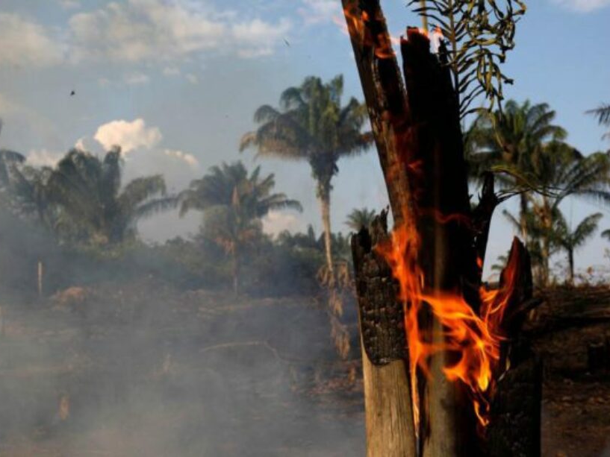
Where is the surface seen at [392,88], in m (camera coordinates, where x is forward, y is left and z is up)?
(3.14, -0.49, 0.78)

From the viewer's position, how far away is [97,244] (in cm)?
3826

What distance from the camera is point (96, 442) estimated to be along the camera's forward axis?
10465 millimetres

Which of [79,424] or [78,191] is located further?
[78,191]

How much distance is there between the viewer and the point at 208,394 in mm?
15102

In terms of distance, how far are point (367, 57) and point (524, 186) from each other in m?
1.18

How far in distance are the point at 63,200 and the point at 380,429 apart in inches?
1453

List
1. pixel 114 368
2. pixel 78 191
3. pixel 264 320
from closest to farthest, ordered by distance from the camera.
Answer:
pixel 114 368
pixel 264 320
pixel 78 191

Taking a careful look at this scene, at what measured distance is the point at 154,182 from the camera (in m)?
38.1

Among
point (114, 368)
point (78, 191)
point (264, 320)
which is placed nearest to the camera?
point (114, 368)

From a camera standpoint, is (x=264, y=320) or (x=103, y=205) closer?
(x=264, y=320)

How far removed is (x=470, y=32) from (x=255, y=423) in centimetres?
1069

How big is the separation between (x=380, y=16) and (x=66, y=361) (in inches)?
753

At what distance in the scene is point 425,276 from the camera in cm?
320

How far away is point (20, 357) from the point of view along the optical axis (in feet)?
62.5

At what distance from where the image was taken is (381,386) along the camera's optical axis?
3.29 m

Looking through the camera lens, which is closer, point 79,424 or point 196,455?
point 196,455

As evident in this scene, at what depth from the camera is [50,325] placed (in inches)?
968

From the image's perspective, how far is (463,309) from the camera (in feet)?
10.4

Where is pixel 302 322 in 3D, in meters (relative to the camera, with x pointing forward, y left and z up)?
(28.00, 0.11, -4.69)

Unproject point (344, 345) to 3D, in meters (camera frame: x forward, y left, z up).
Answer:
(21.24, -1.49, -4.43)

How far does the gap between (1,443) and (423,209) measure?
10.5m

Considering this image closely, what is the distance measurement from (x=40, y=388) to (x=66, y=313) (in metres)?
12.7
